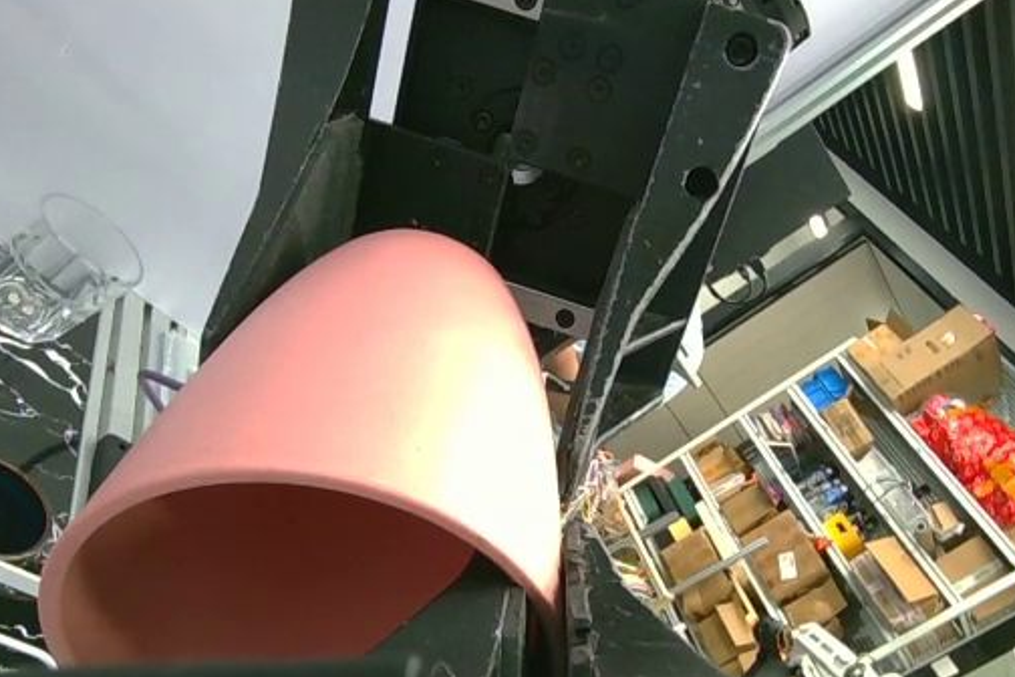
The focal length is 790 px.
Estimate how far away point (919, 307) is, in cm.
439.4
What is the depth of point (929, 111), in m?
3.971
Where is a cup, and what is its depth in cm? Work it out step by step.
Position in the image: (67, 264)
Edge pixels: (0, 330), (110, 220)
Size in the image = √((110 − 0)² + (330 − 220)²) = 156 px
Physical size ≈ 11.4 cm
Distance = focal length × physical size / size in the image = 790 × 11.4 / 156 = 57.7 cm
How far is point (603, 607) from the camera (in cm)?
9.7
